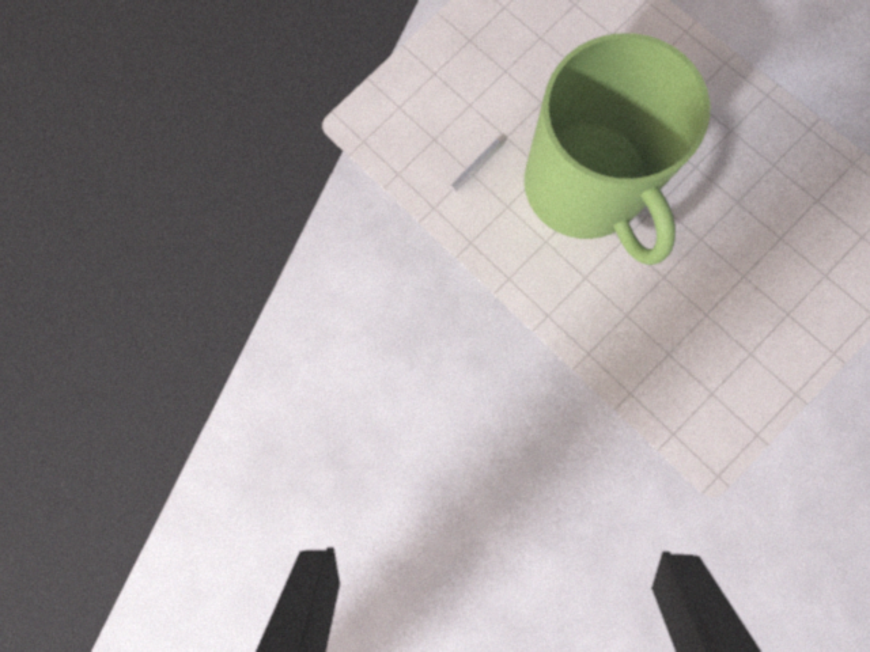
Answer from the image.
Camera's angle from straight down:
9°
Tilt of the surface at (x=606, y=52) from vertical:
0°
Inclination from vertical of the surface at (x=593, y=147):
90°
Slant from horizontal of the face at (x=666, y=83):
90°
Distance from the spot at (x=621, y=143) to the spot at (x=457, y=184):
122 millimeters
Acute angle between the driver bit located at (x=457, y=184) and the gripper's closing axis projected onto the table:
46°
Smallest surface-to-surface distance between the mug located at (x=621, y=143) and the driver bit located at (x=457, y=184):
22 millimeters
